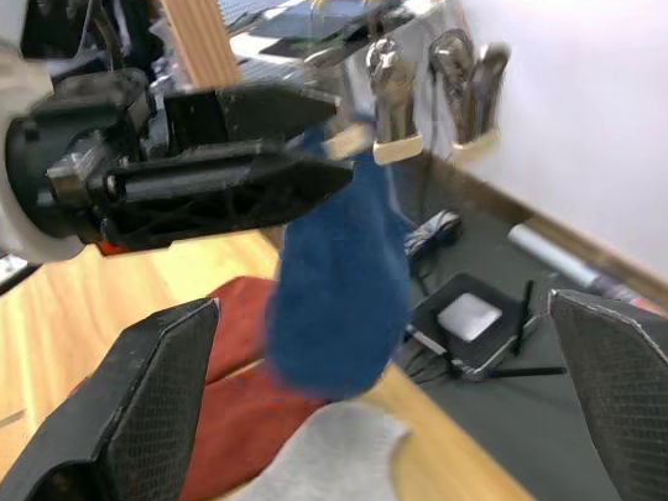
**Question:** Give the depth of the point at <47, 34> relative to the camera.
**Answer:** 155 millimetres

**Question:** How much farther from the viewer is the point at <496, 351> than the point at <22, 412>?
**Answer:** 615 millimetres

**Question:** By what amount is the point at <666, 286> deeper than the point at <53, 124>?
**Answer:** 874 millimetres

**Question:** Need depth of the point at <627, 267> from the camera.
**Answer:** 1095 millimetres

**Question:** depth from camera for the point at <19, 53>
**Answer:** 154 millimetres

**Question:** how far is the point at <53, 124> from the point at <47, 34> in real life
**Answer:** 30 millimetres

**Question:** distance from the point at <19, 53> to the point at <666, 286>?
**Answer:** 1208 millimetres

